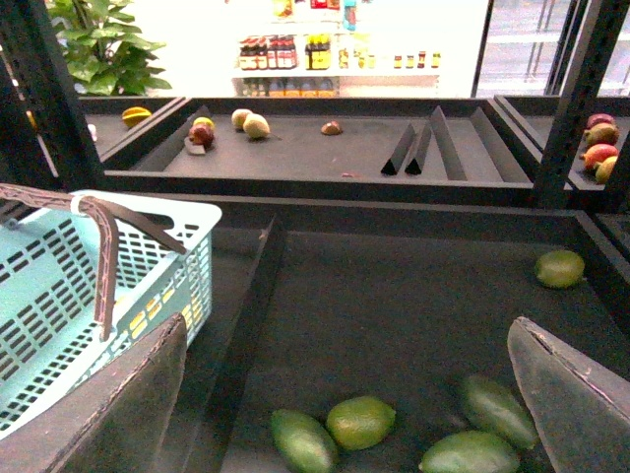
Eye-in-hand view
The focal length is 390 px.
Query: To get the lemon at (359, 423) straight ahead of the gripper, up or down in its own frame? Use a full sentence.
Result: In the gripper's frame, pointing straight at the lemon at (359, 423) requires the gripper to move down.
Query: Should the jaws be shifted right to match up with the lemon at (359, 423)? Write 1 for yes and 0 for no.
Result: 1
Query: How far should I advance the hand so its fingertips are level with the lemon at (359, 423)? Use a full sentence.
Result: In the pointing direction, the distance still to close between the jaws and the lemon at (359, 423) is 0.212m.
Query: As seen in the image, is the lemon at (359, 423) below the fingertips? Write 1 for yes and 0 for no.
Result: 1.
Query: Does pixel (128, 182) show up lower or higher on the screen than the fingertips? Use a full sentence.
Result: In the image, pixel (128, 182) appears higher than the fingertips.
